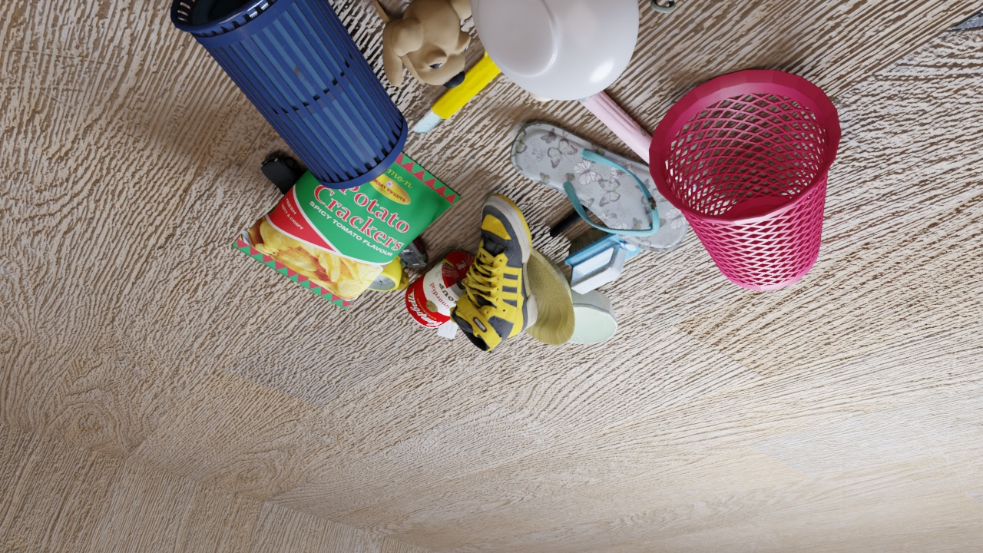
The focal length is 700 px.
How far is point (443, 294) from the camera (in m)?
1.069
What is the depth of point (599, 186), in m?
0.847
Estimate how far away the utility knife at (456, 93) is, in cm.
81.1
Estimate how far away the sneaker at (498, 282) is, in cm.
99.6
